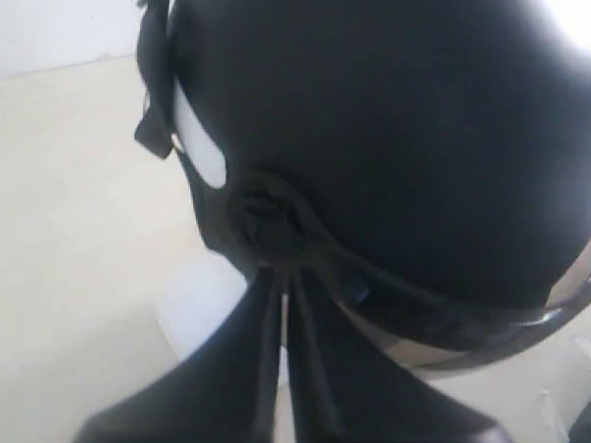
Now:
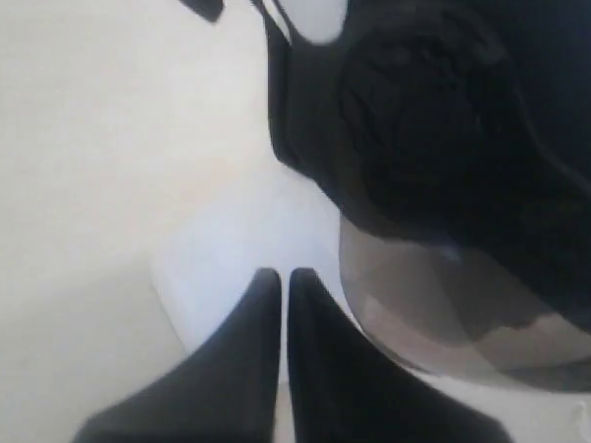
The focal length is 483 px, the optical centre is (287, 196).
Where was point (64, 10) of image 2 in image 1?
[69, 94]
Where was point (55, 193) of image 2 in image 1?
[72, 256]
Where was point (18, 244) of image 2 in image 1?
[45, 302]
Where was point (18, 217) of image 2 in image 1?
[44, 279]
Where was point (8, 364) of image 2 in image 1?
[45, 401]
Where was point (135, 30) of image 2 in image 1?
[130, 103]
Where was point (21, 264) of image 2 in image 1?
[49, 318]
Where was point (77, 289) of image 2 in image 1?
[95, 335]
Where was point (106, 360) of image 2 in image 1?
[123, 391]
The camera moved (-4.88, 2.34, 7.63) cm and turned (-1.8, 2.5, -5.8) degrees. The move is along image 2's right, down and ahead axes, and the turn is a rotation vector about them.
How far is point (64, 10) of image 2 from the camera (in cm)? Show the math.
In image 1: (69, 94)
Lens distortion: small
Without the rotation = (69, 94) rotated by (1.8, -2.5, 5.8) degrees = (54, 52)
Parallax in y = 52 - 10 = 42 px
Pixels from centre = 52 - 196 = -144 px
Depth = (focal length * move down - pixels from centre * move ahead) / parallax = (483 * 2.34 - (-144) * 7.63) / 42 = (1130.22 - (-1098.72)) / 42 = 2228.94 / 42 = 53.1 cm
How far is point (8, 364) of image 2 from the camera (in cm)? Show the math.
In image 1: (45, 401)
Lens distortion: small
Without the rotation = (45, 401) rotated by (1.8, -2.5, 5.8) degrees = (2, 361)
Parallax in x = 2 - 8 = -6 px, too small to triangulate
Depth by eye: about 31.7 cm
